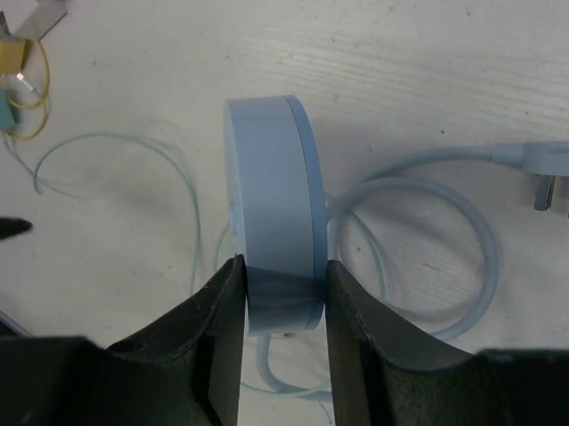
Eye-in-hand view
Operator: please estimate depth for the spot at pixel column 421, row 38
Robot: About 241 mm
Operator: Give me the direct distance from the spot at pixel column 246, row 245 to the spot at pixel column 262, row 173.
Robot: About 24 mm
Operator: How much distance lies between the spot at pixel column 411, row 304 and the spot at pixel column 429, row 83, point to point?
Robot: About 137 mm
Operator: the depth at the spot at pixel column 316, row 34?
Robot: About 274 mm
